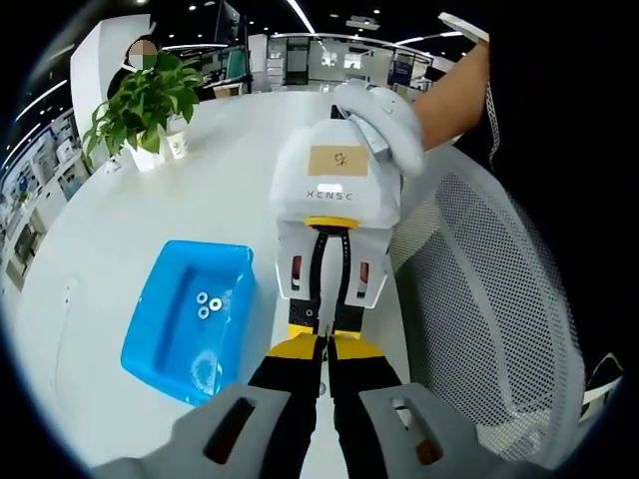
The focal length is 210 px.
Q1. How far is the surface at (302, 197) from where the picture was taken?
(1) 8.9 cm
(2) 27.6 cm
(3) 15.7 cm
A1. 1

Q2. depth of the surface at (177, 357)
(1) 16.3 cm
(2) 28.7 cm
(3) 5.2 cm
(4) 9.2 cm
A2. 1

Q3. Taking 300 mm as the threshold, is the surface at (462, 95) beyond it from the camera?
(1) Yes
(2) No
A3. 2

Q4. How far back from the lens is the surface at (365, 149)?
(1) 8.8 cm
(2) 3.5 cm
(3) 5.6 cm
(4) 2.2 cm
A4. 1

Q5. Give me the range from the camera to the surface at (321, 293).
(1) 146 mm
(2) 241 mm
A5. 2

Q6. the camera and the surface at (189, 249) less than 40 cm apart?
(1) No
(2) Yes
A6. 2

